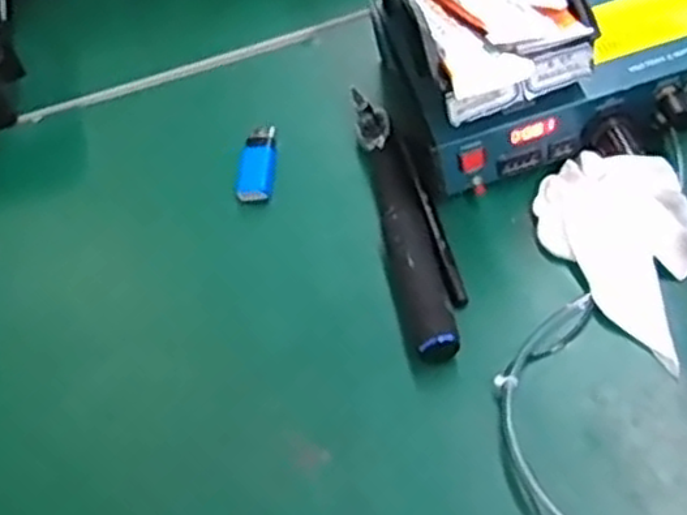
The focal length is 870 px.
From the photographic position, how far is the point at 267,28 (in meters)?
0.694

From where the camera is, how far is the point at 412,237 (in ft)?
1.787

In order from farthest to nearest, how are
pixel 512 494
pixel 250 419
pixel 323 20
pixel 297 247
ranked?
pixel 323 20
pixel 297 247
pixel 250 419
pixel 512 494

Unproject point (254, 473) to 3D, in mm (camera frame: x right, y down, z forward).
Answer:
(-50, 124, 517)

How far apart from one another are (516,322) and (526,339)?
0.014 metres

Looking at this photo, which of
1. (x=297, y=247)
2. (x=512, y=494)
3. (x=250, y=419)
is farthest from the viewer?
(x=297, y=247)

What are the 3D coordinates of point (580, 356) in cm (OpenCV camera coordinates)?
(14.0, 5.9, 50.2)

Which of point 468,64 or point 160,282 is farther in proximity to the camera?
point 160,282

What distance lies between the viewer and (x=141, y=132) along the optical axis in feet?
2.202

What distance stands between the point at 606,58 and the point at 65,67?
43.0 cm

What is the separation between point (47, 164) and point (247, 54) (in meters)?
0.168

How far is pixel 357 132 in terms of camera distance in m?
0.611

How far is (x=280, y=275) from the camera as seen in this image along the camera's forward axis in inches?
23.11

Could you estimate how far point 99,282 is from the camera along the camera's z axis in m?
0.608

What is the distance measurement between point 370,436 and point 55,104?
1.243 ft

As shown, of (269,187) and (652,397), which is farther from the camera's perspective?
(269,187)

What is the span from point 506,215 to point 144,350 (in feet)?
0.815

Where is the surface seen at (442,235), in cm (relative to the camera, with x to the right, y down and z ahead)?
(6.5, -1.4, 56.3)

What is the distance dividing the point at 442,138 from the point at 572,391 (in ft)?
0.565

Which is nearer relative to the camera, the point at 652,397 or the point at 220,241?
the point at 652,397

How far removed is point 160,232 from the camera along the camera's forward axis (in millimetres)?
624

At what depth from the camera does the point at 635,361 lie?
49.6 centimetres

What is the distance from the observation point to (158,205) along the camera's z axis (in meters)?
0.633
